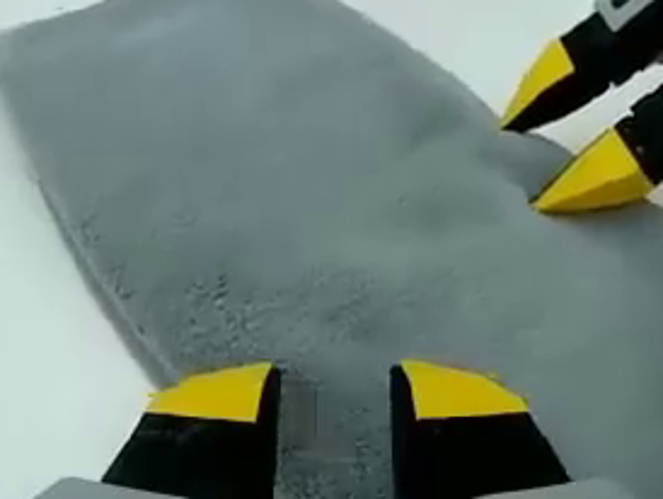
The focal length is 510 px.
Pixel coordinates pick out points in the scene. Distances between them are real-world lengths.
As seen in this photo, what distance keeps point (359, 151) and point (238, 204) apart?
54 millimetres

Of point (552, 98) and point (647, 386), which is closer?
point (647, 386)

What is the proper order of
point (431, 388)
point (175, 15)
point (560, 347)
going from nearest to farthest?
point (431, 388) → point (560, 347) → point (175, 15)

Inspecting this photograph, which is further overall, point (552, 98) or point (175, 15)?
point (175, 15)

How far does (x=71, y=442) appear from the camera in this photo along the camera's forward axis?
0.140 m

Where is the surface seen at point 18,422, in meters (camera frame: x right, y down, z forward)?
(-0.101, 0.062, 0.140)

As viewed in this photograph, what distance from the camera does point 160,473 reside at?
77 mm

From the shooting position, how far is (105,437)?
0.469ft

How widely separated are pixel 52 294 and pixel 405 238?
0.129 metres

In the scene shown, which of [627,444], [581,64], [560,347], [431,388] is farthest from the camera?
[581,64]

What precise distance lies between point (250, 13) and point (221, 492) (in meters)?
0.244

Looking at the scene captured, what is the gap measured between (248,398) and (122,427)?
0.070 metres

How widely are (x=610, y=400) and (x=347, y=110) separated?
15.7 cm

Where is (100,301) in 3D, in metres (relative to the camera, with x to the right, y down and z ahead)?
(-0.081, 0.021, 0.169)

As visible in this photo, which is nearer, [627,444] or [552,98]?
[627,444]

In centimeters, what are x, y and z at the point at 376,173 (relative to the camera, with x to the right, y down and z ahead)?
(1.7, -2.9, 19.7)

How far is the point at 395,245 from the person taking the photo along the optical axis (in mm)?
176

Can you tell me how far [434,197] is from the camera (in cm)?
19.1

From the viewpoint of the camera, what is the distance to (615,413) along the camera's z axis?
140mm

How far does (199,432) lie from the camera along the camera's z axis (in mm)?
90

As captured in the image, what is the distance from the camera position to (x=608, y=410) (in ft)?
0.463

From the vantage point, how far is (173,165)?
0.192 m
